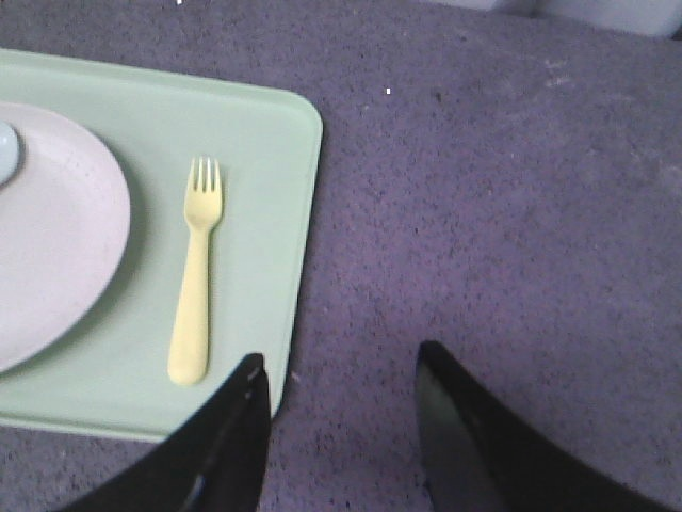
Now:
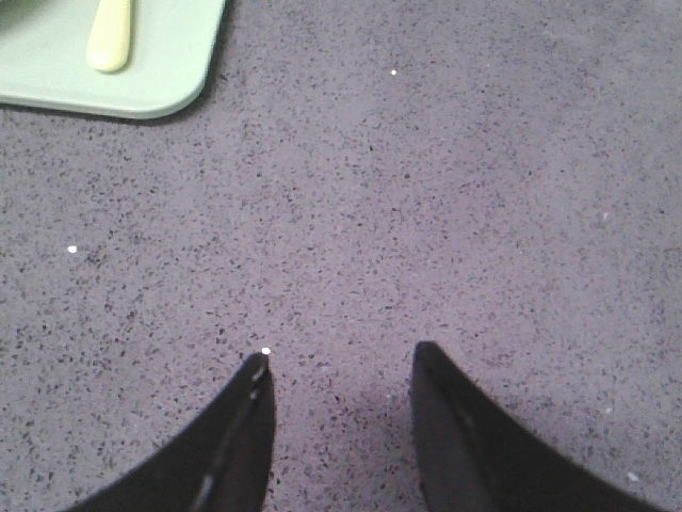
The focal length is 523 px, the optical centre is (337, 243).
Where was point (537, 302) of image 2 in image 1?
out of view
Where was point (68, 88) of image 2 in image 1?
[150, 405]
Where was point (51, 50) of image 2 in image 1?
[132, 356]
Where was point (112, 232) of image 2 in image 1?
out of view
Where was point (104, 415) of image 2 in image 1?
out of view
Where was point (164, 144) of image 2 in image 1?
hidden
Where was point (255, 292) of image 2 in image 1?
out of view
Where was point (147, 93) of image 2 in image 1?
hidden
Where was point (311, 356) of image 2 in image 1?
out of view
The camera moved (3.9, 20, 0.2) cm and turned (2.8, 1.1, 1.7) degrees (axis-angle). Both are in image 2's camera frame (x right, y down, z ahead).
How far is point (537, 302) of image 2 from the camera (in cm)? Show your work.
Same point in image 1: out of view, so can't triangulate
Depth by eye: about 26.6 cm
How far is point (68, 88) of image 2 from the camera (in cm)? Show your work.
Same point in image 1: (150, 405)
Lens distortion: small
Without the rotation = (150, 405) rotated by (-2.8, -1.1, -1.7) degrees = (141, 441)
Parallax in y = 441 - 88 = 353 px
Pixels from centre = 441 - 243 = 198 px
Depth = (focal length * move down - pixels from centre * move ahead) / parallax = (523 * 20 - 198 * 0.2) / 353 = (10460 - 39.6) / 353 = 10420.4 / 353 = 29.5 cm
